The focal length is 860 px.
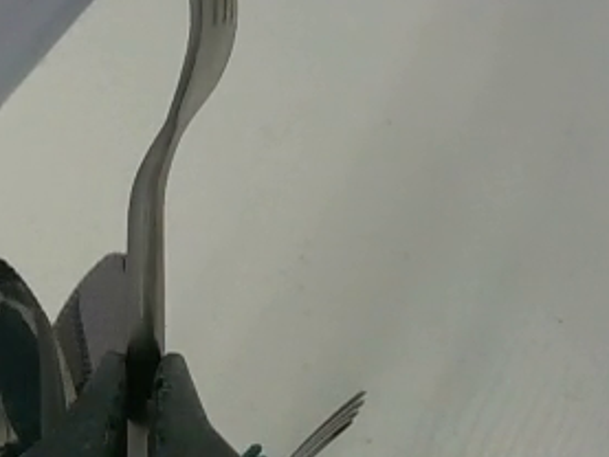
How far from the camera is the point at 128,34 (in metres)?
0.516

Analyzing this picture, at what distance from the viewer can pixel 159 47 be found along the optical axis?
0.504 metres

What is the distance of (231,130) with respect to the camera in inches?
17.88

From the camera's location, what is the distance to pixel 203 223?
41.8cm

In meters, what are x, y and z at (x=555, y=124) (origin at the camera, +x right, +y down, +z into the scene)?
(0.117, -0.049, 0.429)

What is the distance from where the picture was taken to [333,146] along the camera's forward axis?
1.439ft

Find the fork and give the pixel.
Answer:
(212, 29)

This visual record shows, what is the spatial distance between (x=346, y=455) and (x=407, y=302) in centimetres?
7.5

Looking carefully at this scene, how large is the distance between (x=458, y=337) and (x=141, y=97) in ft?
0.743

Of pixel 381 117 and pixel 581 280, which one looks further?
pixel 381 117

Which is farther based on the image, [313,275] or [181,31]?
[181,31]

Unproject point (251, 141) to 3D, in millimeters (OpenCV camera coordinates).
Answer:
(-28, -45, 448)

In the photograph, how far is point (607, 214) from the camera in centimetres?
39.3

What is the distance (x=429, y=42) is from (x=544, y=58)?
0.058m

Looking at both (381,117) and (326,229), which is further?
(381,117)

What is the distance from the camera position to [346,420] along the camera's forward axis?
1.133ft

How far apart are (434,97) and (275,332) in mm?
155

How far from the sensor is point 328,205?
16.34 inches
